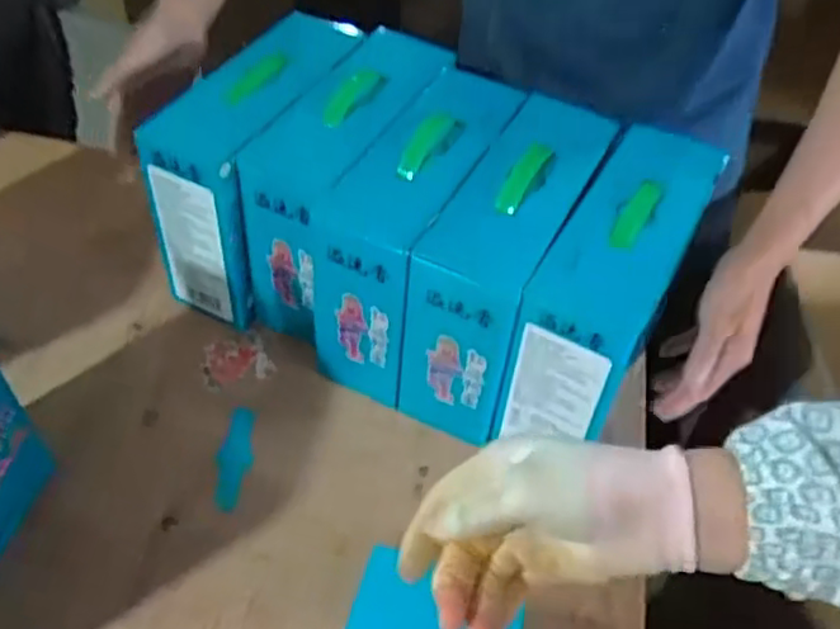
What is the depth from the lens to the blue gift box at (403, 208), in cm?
78.9
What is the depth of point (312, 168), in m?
0.77
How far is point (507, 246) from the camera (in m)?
0.71
